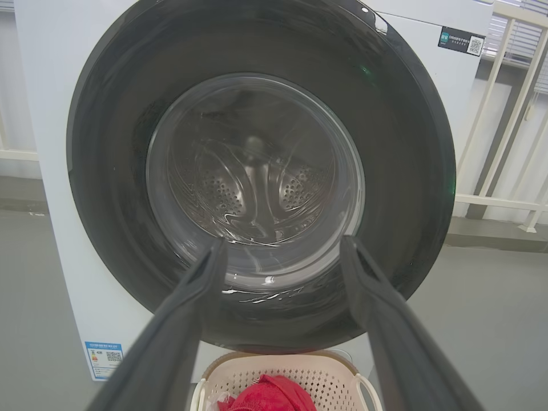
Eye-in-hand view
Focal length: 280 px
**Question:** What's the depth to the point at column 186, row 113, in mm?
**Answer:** 365 mm

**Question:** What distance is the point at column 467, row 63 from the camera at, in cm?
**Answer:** 36.0 cm

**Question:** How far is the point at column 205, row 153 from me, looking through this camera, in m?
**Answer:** 0.423 m

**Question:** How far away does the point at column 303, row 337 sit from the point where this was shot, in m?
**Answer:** 0.419 m

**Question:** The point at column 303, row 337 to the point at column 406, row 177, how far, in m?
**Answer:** 0.275 m

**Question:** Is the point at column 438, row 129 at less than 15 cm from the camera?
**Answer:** no

